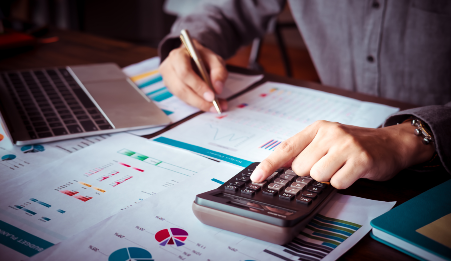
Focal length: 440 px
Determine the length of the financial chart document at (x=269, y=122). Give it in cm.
30.8cm.
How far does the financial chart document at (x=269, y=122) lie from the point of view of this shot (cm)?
54.6cm.
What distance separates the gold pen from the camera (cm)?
59.0cm.
